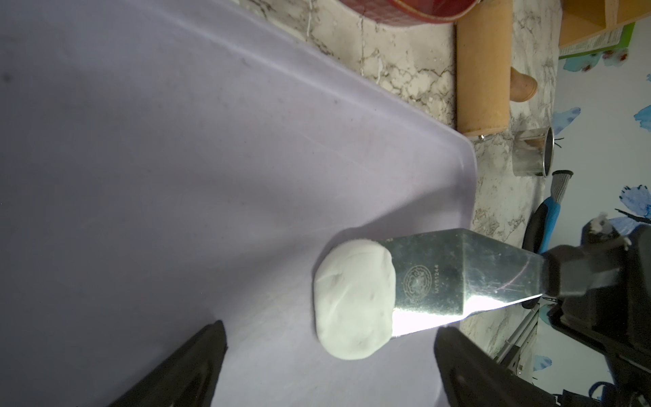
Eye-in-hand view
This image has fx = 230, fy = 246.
Question: What distance is the purple mat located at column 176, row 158 from the camera at? Reply in plain English.
Answer: 3.3 inches, roughly.

Question: What distance is the metal scraper from the camera at? Reply in plain English.
Answer: 5.5 inches, roughly.

Question: What distance is the dough from the camera at? Reply in plain English.
Answer: 5.0 inches, roughly.

Question: Teleop here, how wide is the dough so I can set the jaws? Reply in plain English.
Answer: Around 1.8 inches across.

Question: distance from the purple mat to the dough located at column 352, row 299? Reply in plain English.
Answer: My estimate is 4.1 inches.

